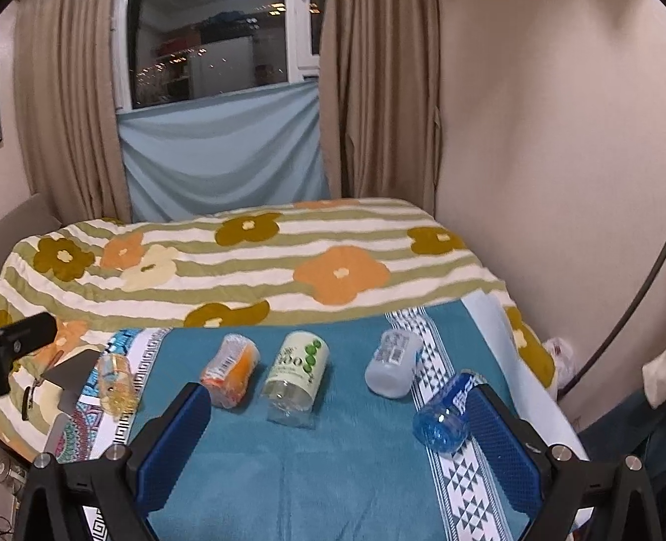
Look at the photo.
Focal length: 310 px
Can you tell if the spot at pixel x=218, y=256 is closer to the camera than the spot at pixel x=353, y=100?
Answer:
yes
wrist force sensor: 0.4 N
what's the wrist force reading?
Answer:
0.4 N
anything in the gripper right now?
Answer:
No, it's empty.
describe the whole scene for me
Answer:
Several plastic containers, including orange, green-labelled and blue ones, lie on a teal cloth with patterned borders. Behind it is a bed with a striped, flowered cover, and beyond that a window with beige curtains and a light blue cloth over its lower part. The gripper's two open fingers come in from the bottom of the frame.
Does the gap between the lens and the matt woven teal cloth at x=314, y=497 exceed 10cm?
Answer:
yes
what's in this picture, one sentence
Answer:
An open gripper with blue pads faces a teal cloth with several plastic containers lying on it, in front of a flower-patterned bedspread.
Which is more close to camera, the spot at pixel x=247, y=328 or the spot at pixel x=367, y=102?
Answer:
spot at pixel x=247, y=328
